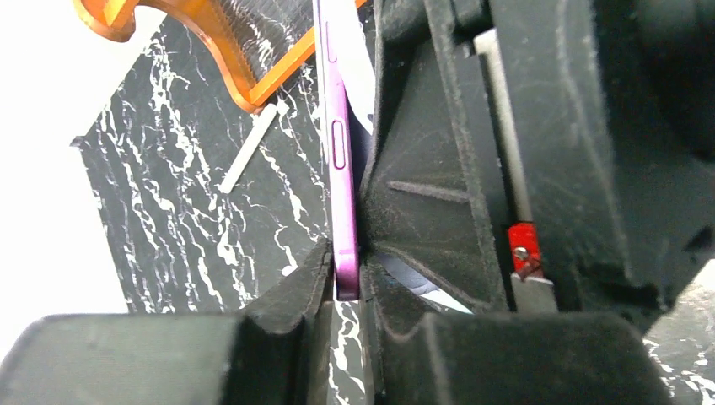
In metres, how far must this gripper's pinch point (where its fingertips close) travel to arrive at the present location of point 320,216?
0.226

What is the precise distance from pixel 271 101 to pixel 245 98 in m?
0.033

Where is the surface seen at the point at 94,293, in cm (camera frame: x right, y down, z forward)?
(-41.0, 13.9, 57.7)

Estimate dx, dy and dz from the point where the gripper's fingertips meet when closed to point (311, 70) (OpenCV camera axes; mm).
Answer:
(-39, -158, 229)

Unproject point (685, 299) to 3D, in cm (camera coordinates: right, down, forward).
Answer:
(21.1, 5.9, 22.7)

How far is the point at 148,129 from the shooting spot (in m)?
0.536

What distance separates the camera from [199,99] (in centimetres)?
47.4

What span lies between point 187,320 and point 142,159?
1.959 feet

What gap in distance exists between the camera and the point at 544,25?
0.124ft

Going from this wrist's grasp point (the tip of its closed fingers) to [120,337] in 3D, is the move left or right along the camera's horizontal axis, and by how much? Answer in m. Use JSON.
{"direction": "left", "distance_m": 0.019}

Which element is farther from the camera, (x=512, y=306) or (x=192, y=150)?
(x=192, y=150)

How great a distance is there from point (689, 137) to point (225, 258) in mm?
457

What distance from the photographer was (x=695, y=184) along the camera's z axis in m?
0.046

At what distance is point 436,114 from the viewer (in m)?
0.084

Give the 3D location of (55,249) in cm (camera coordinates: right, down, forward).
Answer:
(-46.8, 6.8, 57.0)

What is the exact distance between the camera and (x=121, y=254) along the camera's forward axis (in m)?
0.579

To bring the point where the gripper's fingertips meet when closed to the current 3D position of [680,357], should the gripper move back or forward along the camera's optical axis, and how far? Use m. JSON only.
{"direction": "forward", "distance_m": 0.080}

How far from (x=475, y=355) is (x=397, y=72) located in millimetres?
68

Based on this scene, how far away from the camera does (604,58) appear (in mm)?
35

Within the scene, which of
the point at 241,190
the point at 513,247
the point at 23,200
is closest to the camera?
the point at 513,247

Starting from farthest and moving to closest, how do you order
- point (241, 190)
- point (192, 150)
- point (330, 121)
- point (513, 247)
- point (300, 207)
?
point (192, 150), point (241, 190), point (300, 207), point (330, 121), point (513, 247)

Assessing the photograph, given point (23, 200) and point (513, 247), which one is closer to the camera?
point (513, 247)

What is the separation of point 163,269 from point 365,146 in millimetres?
493

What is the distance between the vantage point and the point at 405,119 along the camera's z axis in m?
0.094

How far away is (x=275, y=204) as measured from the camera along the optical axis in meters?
0.407
